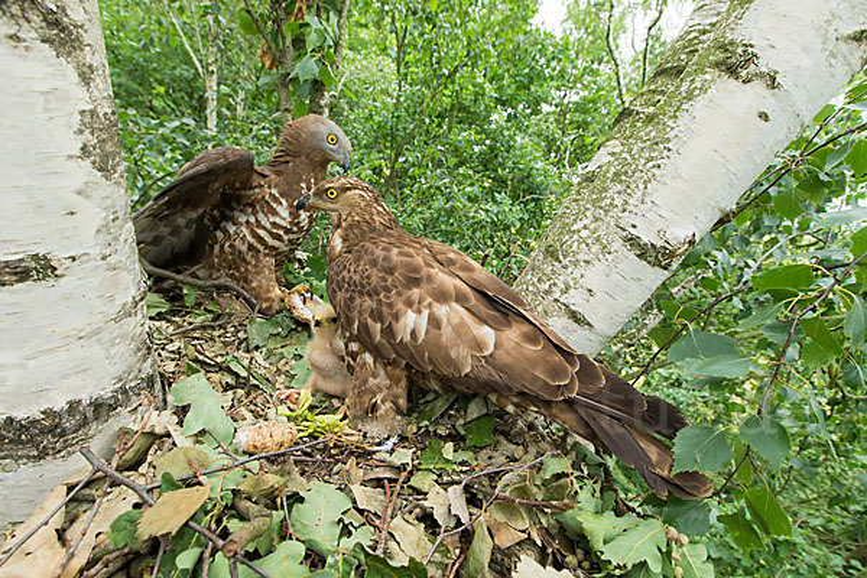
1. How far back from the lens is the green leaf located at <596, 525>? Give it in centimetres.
54.4 centimetres
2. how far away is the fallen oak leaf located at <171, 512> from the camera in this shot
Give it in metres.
0.427 metres
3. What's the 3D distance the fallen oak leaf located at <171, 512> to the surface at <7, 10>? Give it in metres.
0.410 metres
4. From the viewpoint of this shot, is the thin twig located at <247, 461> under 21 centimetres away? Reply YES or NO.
NO
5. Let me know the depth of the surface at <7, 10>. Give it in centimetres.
39.5 centimetres
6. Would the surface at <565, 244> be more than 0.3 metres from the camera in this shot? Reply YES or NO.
YES
